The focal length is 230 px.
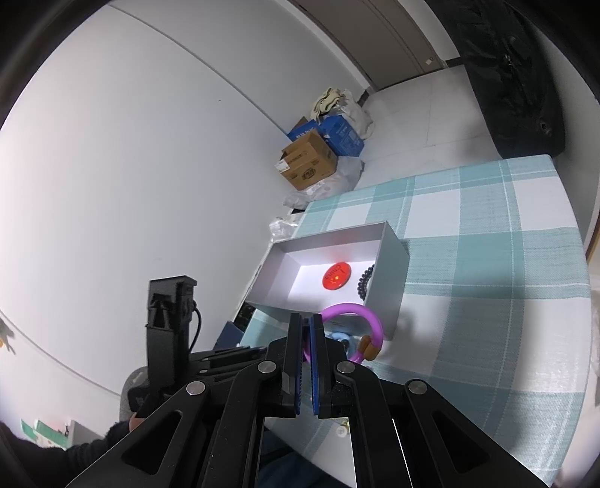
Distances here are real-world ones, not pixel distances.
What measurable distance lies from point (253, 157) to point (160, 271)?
772 mm

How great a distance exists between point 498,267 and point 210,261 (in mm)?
1103

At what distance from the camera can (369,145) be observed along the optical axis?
52.93 inches

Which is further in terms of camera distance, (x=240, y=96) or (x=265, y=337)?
(x=240, y=96)

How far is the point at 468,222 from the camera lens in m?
0.204

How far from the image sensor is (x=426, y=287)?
8.12 inches

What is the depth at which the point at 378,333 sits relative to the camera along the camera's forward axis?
13.3cm

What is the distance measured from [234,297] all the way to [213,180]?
601 mm

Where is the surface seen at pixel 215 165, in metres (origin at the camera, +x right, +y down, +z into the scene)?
(-0.460, -0.477, 1.035)

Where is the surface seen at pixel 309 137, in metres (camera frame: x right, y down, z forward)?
(0.013, -0.613, 1.051)

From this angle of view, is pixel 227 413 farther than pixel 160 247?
No

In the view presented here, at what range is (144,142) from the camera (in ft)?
2.562

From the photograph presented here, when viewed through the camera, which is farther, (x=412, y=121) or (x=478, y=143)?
(x=412, y=121)

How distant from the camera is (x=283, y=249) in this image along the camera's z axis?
1.111ft

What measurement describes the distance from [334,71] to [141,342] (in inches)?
98.92

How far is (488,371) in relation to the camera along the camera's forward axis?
121 mm

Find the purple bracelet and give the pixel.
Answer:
(369, 319)

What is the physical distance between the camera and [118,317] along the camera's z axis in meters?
0.749
